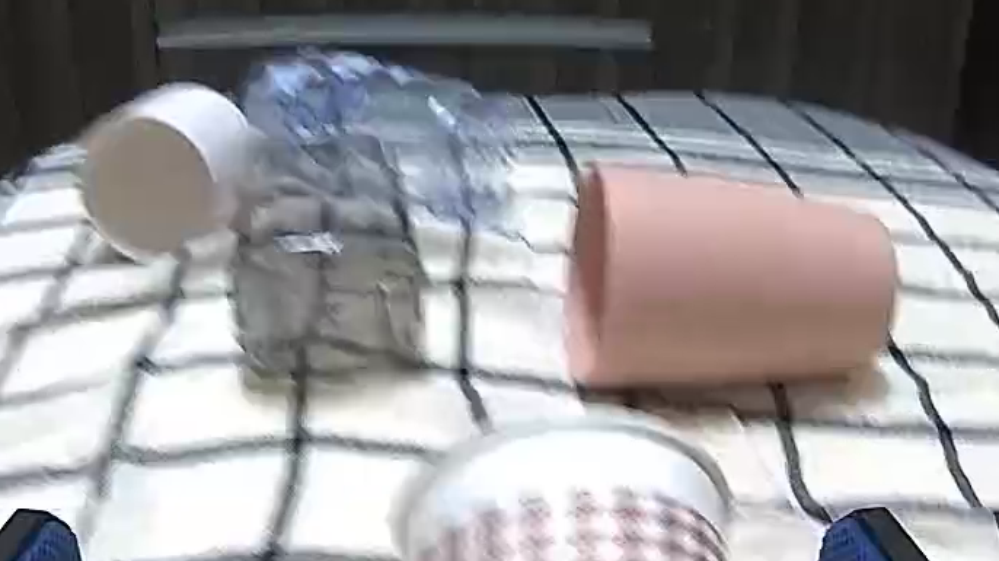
If one sentence says the pink cup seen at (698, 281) is not left of centre and another says the pink cup is not right of centre, which sentence is wrong, the first or the second?
=> The second
If I poke the pink cup on its right side, will it slide toward the centre of the photo?
=> Yes
